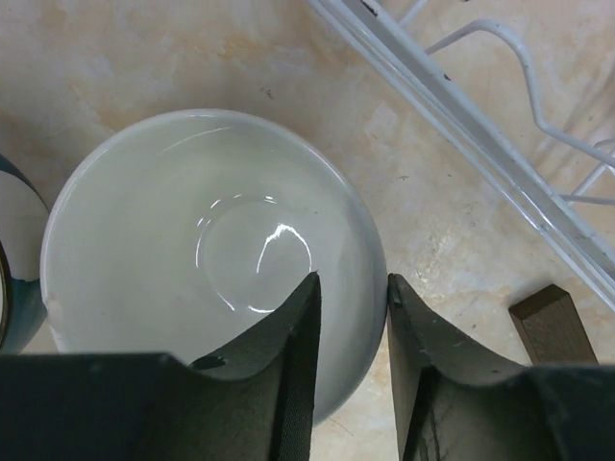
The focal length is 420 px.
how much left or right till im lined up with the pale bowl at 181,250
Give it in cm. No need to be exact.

left: 8 cm

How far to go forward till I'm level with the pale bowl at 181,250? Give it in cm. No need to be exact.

about 3 cm

